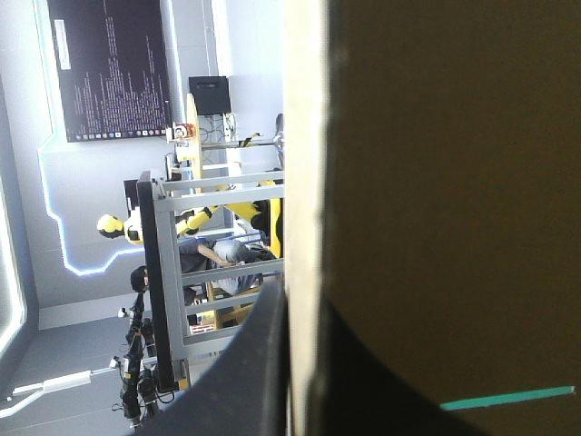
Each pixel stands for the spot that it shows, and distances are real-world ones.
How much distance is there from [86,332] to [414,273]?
17.986 ft

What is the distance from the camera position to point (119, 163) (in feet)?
15.965

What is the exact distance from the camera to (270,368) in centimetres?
7.7

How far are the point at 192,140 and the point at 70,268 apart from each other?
260.8 cm

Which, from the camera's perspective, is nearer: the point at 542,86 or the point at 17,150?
the point at 542,86

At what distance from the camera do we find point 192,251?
394.8 centimetres

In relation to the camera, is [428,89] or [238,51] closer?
[428,89]

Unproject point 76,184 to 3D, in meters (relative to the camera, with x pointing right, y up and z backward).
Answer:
(-2.242, 0.114, -4.819)

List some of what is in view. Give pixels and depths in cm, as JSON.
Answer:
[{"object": "board", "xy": [436, 182], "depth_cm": 8.8}]

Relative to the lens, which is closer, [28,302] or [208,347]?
[208,347]

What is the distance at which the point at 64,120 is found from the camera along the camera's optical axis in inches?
183.74

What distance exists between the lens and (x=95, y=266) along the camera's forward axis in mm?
5028

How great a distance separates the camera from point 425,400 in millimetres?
66

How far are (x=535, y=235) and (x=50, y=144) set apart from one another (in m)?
5.259

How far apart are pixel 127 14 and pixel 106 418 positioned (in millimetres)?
3761

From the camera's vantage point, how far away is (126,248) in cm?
504.9

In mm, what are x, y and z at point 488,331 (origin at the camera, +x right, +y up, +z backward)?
(43, -29, -97)

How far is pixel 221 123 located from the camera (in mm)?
4450
